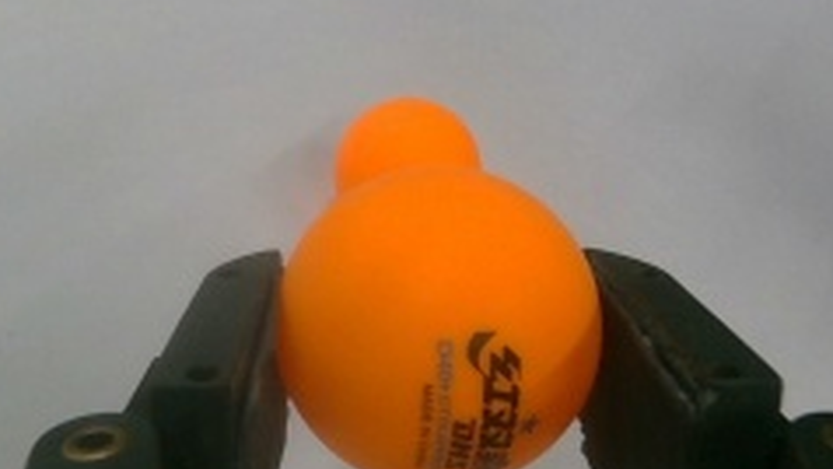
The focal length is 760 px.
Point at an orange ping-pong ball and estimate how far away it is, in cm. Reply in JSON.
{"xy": [442, 330], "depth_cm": 6.8}
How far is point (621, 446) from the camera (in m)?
0.080
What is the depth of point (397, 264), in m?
0.071
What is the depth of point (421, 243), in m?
0.071
